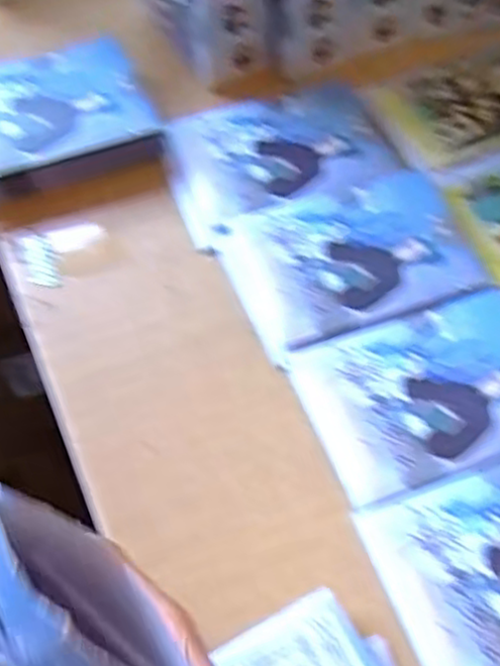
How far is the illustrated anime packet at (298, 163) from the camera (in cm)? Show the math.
Edge pixels: (174, 199), (370, 112)
Real span ~ 15.5 cm
Span in the image = sqrt((370 - 174)**2 + (199 - 112)**2) = 214 px
Focal length ~ 730 px
Depth = focal length * real span / span in the image = 730 * 15.5 / 214 = 52.9 cm
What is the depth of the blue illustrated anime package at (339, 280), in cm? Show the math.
Edge pixels: (241, 302), (453, 217)
Real span ~ 15.1 cm
Span in the image = sqrt((453 - 241)**2 + (302 - 217)**2) = 228 px
Depth = focal length * real span / span in the image = 730 * 15.1 / 228 = 48.3 cm
